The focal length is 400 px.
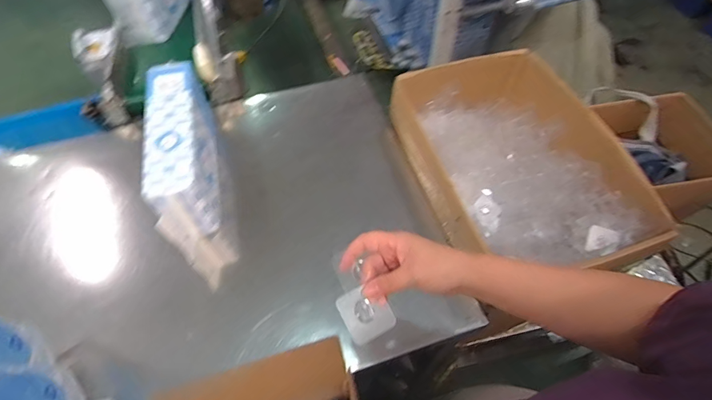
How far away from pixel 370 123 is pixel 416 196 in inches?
9.68

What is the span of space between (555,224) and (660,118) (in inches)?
18.55

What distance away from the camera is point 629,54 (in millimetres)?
2089

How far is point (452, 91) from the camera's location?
1046 millimetres

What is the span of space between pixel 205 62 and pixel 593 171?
94.6cm

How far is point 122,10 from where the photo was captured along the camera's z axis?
1.10 metres

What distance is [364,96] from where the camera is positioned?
104.4cm

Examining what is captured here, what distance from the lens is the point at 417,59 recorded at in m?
1.80

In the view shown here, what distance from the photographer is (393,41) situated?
7.019ft

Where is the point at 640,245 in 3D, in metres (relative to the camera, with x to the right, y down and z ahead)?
(0.490, 0.079, 0.688)

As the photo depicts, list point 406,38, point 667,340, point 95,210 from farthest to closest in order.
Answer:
1. point 406,38
2. point 95,210
3. point 667,340

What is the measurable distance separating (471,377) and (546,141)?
0.85m

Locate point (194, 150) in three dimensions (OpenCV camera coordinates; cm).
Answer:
(-30.7, -9.4, 76.5)

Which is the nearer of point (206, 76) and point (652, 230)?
point (652, 230)

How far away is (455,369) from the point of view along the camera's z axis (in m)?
1.39

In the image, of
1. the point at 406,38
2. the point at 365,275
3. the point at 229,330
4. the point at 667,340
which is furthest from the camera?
the point at 406,38

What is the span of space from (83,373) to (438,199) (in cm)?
73.6

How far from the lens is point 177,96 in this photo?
0.84 meters

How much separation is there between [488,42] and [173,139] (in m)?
1.19

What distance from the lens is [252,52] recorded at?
2.27 meters

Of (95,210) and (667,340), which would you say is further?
(95,210)

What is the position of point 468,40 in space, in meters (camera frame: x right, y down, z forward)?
(0.418, -0.588, 1.491)
